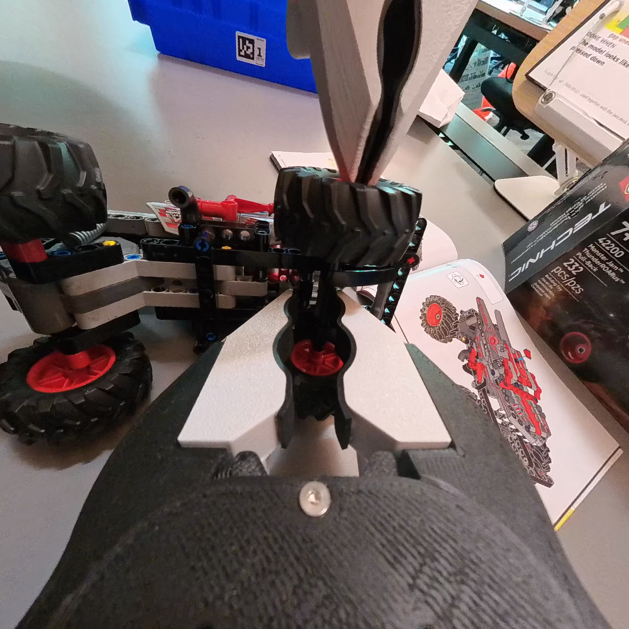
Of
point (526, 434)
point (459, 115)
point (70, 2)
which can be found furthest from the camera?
point (459, 115)

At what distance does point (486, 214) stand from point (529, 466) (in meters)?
0.291

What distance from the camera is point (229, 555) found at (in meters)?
0.043

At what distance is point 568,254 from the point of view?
20.7 cm

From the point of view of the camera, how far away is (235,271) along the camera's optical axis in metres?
0.131

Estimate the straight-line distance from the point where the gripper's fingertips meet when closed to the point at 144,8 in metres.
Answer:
0.460

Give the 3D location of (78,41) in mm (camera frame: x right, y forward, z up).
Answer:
(-300, 334, 346)

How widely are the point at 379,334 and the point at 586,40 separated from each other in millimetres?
420

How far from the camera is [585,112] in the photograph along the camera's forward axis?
263 millimetres

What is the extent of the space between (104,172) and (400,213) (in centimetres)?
26.7

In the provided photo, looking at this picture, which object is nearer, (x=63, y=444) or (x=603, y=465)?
(x=63, y=444)

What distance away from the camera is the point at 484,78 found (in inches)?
82.68

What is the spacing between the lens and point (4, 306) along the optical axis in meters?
0.154

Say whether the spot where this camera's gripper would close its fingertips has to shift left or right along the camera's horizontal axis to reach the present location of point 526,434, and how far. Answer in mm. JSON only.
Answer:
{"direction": "right", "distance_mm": 149}

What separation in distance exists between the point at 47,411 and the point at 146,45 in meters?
0.517

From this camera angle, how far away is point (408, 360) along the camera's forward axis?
87 millimetres

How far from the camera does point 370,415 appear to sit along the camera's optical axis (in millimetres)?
69

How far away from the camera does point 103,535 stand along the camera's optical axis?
48 mm

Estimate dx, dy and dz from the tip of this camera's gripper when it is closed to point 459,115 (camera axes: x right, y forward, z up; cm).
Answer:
(28.3, 36.3, 37.5)

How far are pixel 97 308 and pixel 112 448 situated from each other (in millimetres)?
72

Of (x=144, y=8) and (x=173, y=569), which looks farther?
(x=144, y=8)

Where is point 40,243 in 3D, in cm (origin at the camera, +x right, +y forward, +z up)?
(-9.1, 8.7, 2.3)

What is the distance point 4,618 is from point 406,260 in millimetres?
214

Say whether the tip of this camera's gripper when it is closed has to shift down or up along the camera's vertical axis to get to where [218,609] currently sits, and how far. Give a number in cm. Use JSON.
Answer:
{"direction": "down", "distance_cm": 5.7}

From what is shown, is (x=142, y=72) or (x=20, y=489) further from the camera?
(x=142, y=72)

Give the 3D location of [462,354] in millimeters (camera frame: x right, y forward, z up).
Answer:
(114, 203, -31)

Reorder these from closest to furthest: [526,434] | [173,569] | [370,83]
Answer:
[173,569] < [370,83] < [526,434]
